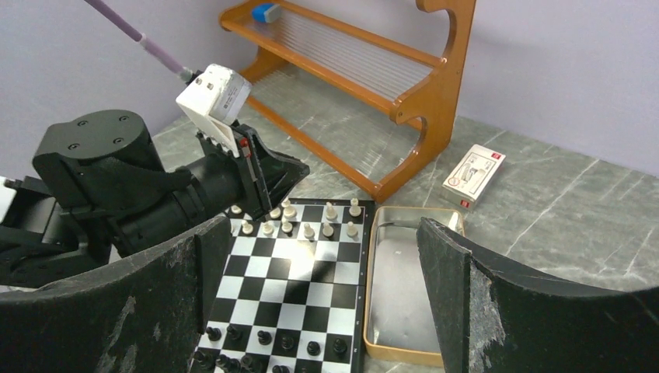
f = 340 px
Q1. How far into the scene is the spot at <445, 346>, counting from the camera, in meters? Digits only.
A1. 0.111

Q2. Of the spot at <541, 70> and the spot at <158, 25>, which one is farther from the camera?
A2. spot at <158, 25>

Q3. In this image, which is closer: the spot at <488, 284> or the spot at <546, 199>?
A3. spot at <488, 284>

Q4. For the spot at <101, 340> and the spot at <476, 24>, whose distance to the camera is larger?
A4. spot at <476, 24>

